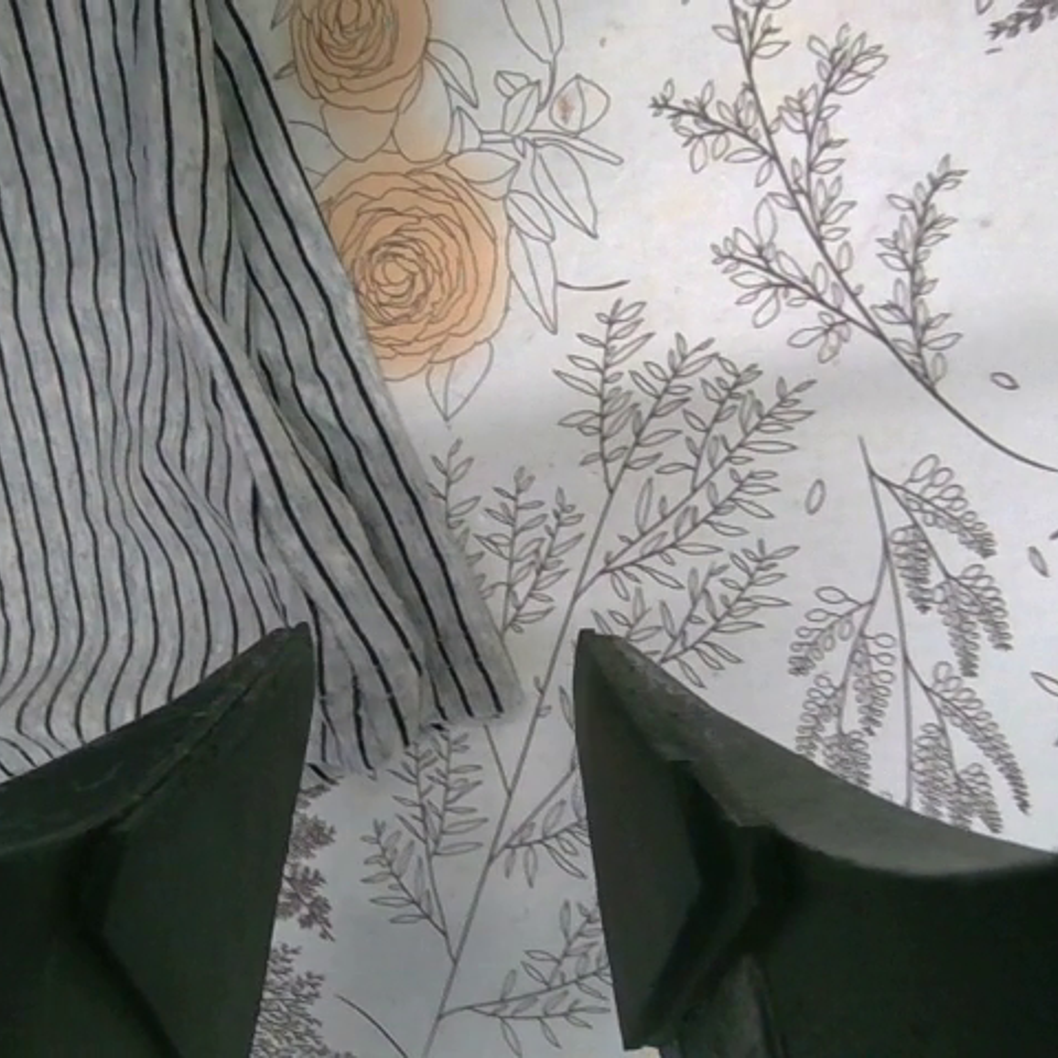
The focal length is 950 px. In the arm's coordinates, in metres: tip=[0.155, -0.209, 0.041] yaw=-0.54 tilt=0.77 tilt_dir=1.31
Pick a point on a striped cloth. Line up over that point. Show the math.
Striped cloth: pixel (25, 463)
Going straight down, the gripper lands at: (477, 616)
Error right in the picture ~ -0.092 m
Error up in the picture ~ 0.027 m
Picture right, in the arm's axes = (cos(yaw), sin(yaw)) = (cos(-0.54), sin(-0.54)) = (0.858, -0.514)
Picture up, in the arm's axes = (-sin(yaw), cos(yaw)) = (0.514, 0.858)
Move = error right * picture right + error up * picture up = -0.092 * (0.858, -0.514) + 0.027 * (0.514, 0.858) = (-0.065, 0.070) m
New position = tip + move = (0.155, -0.209) + (-0.065, 0.070) = (0.090, -0.139) m
Length of the move = sqrt((-0.065)**2 + 0.070**2) = 0.096 m
Lined up to begin with (within 0.02 m)? 0.096 >= 0.02, so no
